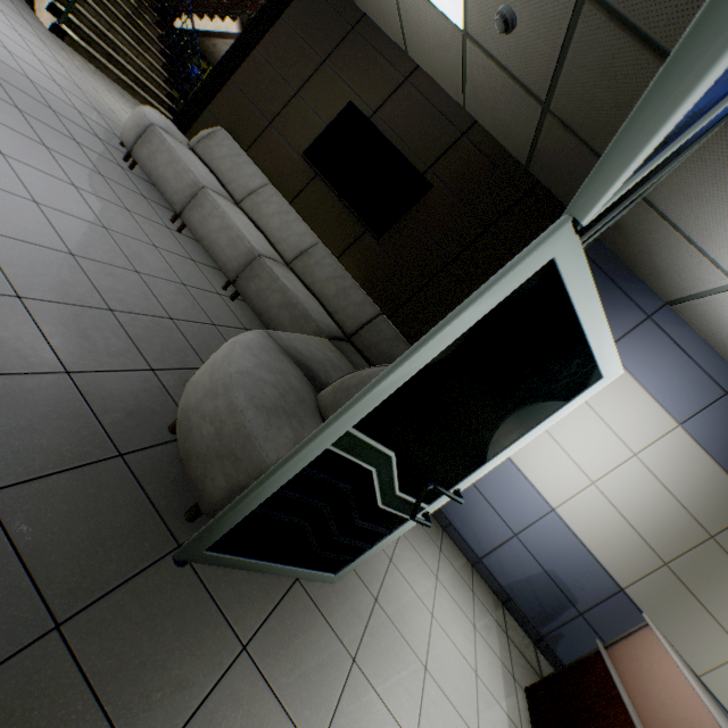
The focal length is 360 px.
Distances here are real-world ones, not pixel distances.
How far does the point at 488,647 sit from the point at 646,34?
14.4 ft

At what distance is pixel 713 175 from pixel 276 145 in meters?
4.49

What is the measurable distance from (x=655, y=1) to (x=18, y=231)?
366cm

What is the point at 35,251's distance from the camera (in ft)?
7.11

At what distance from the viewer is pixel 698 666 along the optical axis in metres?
3.61

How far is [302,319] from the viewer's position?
373 cm

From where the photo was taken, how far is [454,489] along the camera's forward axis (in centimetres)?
194

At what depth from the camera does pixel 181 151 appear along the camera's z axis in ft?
13.9

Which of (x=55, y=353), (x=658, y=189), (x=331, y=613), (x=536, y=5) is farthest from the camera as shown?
(x=658, y=189)

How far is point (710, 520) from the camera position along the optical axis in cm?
357

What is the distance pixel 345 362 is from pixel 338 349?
1.13 feet

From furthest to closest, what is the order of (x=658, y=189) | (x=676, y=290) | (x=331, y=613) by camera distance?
(x=676, y=290) → (x=658, y=189) → (x=331, y=613)

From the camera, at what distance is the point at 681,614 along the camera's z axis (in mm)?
3641

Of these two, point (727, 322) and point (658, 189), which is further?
point (727, 322)

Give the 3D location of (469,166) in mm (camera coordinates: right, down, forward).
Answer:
(1195, -2241, 4133)

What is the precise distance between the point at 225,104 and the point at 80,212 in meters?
3.19

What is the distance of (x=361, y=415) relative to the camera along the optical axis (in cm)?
136

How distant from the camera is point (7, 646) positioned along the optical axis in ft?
3.33

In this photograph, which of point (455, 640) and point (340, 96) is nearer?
point (455, 640)

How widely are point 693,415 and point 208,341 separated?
4630mm

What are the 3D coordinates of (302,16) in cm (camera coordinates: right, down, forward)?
(-79, -445, 466)

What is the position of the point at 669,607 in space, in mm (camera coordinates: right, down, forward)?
(3078, 2459, 3668)

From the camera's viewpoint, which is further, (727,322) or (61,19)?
(61,19)
